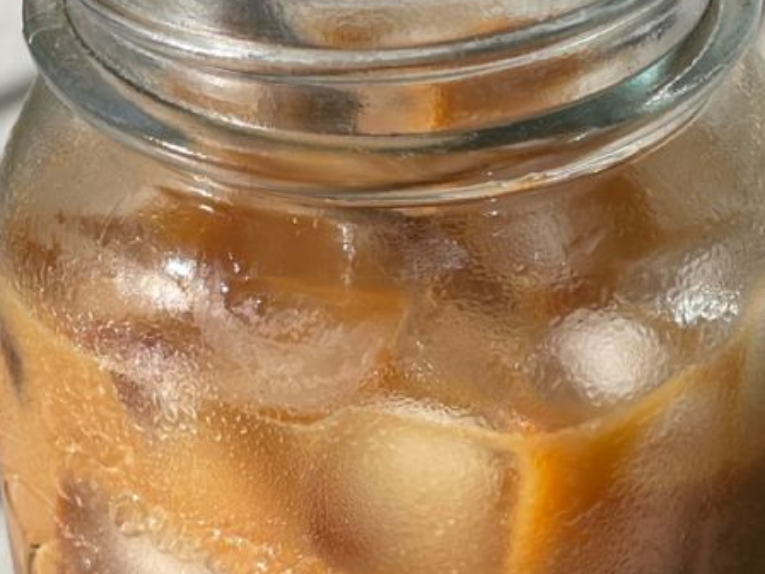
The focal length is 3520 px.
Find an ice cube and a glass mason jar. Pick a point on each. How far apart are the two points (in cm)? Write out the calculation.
Ice cube: at (414, 497), depth ≈ 35.4 cm
Glass mason jar: at (412, 344), depth ≈ 35.2 cm
Difference in the image plane ≈ 1.6 cm
Depth difference = 35.4 - 35.2 = 0.2 cm
Distance = √(difference in the image plane² + depth difference²) = √(1.6² + 0.2²) = 1.6 cm
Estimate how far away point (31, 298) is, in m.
0.37
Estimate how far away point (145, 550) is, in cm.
36.8
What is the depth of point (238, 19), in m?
0.34
